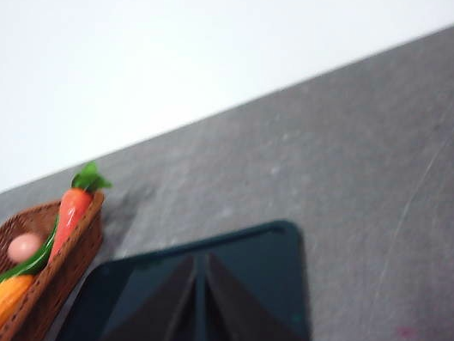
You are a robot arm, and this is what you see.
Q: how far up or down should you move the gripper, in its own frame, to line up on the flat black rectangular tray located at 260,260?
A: down: 144 millimeters
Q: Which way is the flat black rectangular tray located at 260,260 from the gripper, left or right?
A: right
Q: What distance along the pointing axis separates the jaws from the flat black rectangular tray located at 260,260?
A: 215 millimeters
